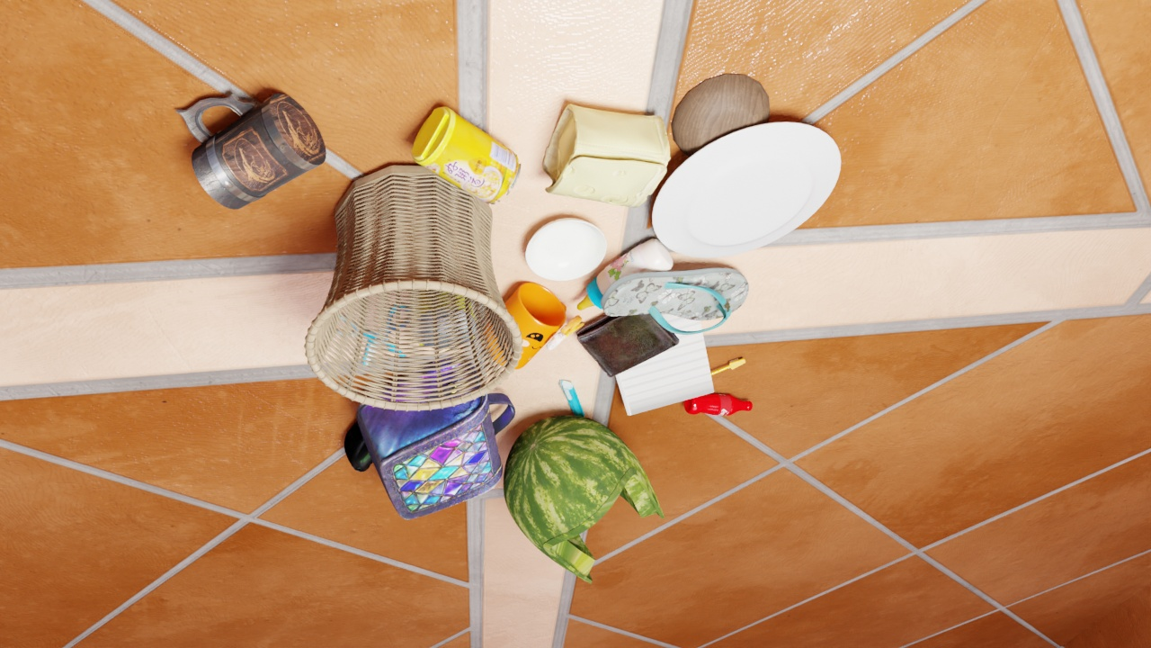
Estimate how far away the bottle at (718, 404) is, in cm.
138.1
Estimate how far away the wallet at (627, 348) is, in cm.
119.1
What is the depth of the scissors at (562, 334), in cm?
113.5
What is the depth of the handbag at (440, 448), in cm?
123.0
